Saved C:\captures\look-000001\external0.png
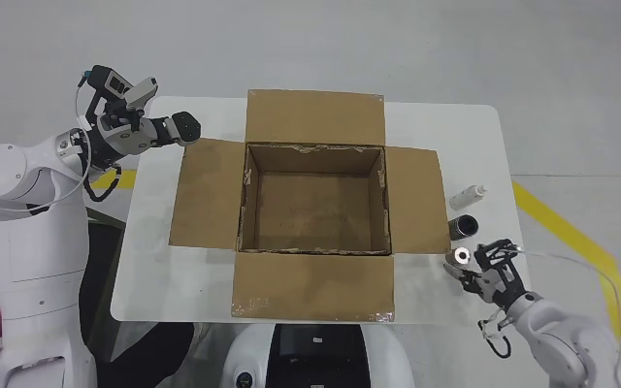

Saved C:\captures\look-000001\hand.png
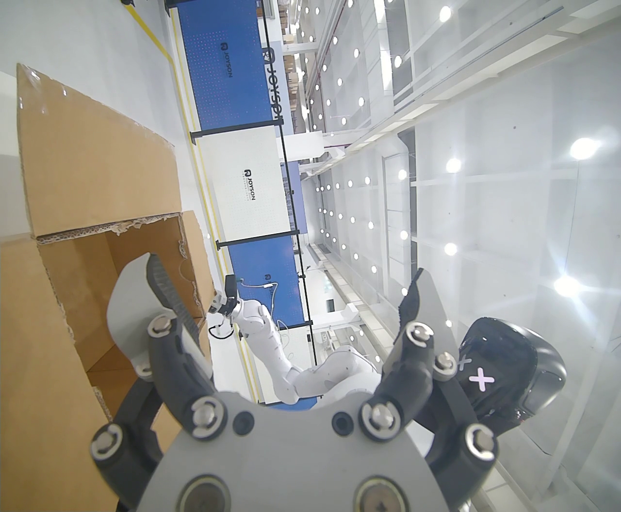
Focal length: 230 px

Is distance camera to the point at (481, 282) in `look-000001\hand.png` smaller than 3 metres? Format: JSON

{"value": false}

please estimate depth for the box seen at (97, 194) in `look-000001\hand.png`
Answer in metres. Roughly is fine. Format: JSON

{"value_m": 0.2}

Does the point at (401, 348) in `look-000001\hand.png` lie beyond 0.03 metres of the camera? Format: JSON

{"value": true}

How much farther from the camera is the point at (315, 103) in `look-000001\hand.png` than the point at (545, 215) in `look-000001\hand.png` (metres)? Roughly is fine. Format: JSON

{"value_m": 5.6}

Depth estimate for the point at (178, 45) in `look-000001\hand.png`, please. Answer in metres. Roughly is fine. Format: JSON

{"value_m": 2.2}

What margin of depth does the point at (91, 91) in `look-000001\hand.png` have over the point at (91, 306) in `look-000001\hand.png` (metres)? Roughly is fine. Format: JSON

{"value_m": 0.7}

